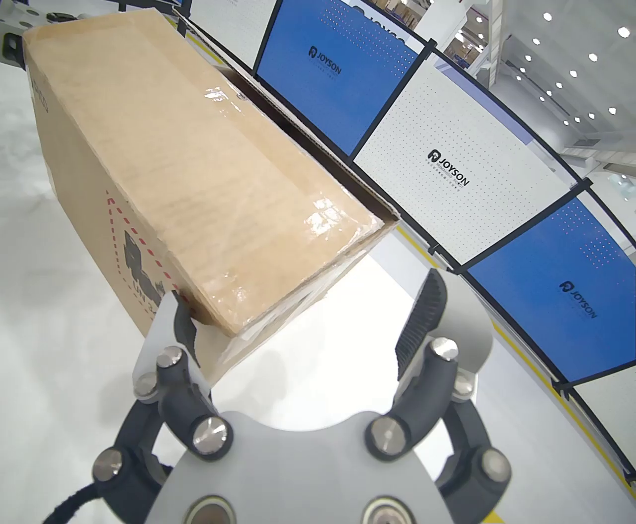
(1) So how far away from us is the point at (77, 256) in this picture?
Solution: Maybe 25.8cm.
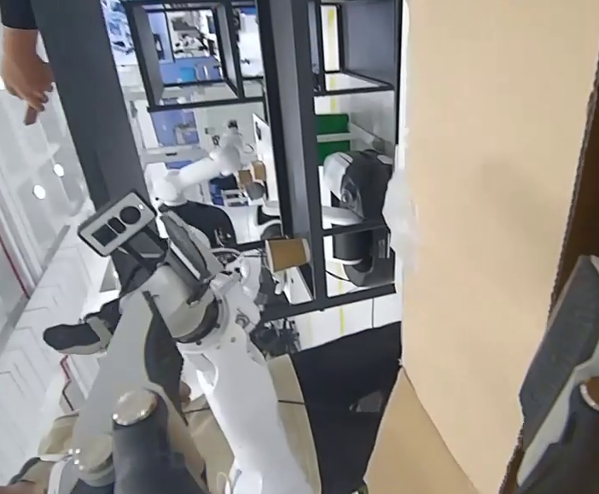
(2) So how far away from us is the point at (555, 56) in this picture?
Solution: Maybe 10.5cm.
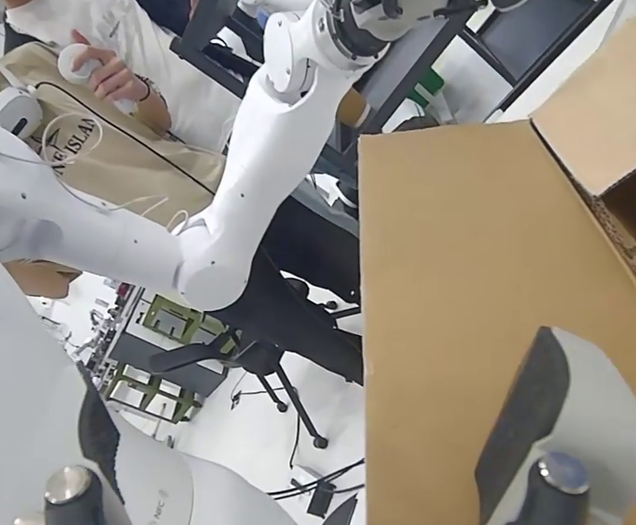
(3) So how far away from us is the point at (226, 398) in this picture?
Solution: Maybe 273.5cm.
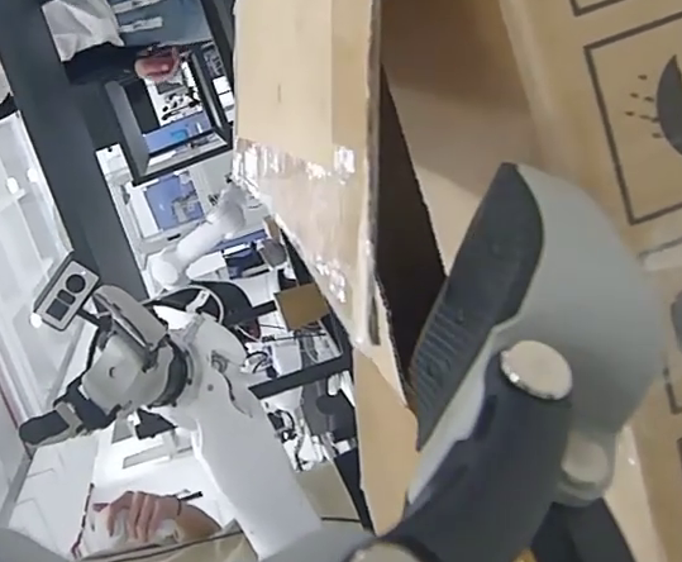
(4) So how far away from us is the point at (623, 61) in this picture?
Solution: Maybe 11.5cm.
